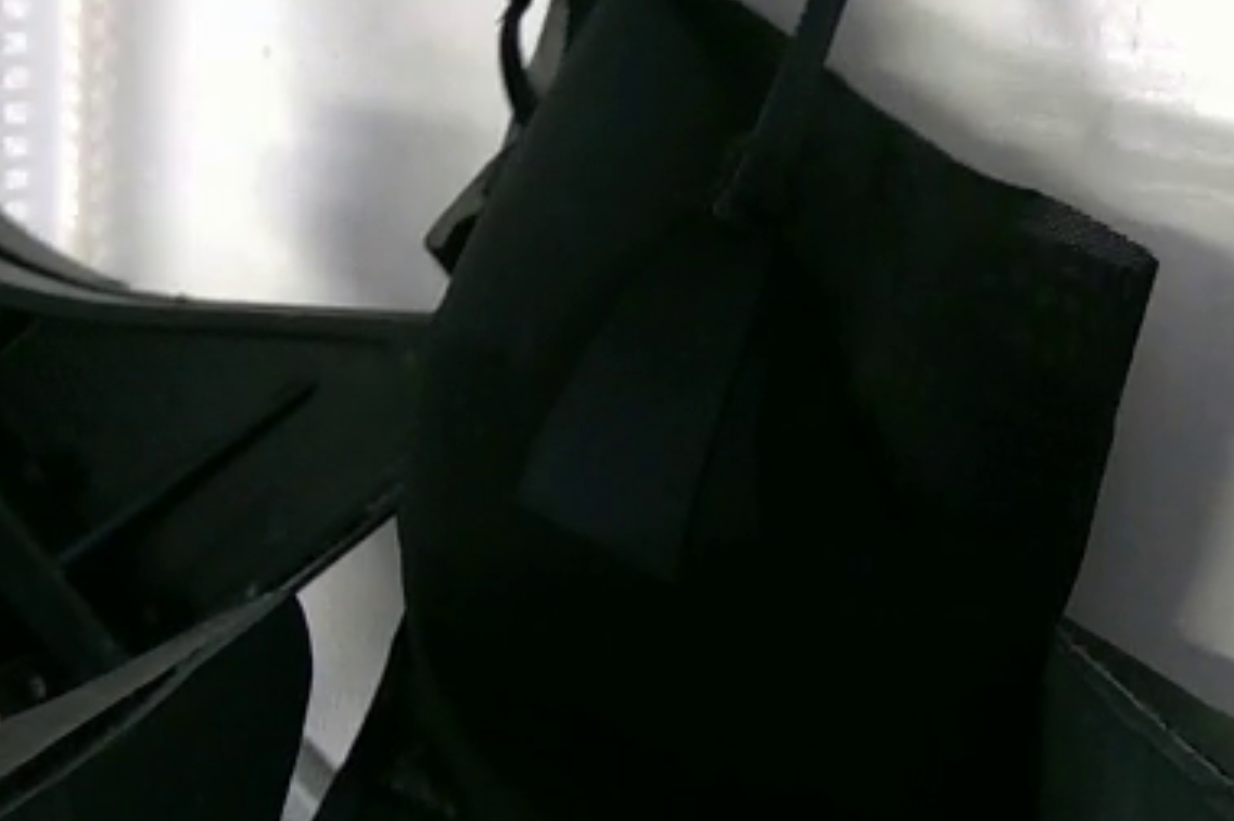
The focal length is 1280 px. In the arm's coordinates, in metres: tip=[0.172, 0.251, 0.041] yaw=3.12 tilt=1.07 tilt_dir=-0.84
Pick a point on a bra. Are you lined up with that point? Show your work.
Bra: pixel (730, 542)
Spot straight below the gripper: (645, 627)
Gap right in the image ≈ 0.010 m
Gap up in the image ≈ 0.011 m
Image right, in the arm's axes = (cos(yaw), sin(yaw)) = (cos(3.12), sin(3.12)) = (-1.000, 0.022)
Image up, in the arm's axes = (-sin(yaw), cos(yaw)) = (-0.022, -1.000)
Move = gap right × image right + gap up × image up = 0.010 × (-1.000, 0.022) + 0.011 × (-0.022, -1.000) = (-0.010, -0.011) m
Target = tip + move = (0.172, 0.251) + (-0.010, -0.011) = (0.162, 0.240) m
Length of the move = √((-0.010)² + (-0.011)²) = 0.015 m
Lined up (within 0.02 m)? 0.015 < 0.02, so yes
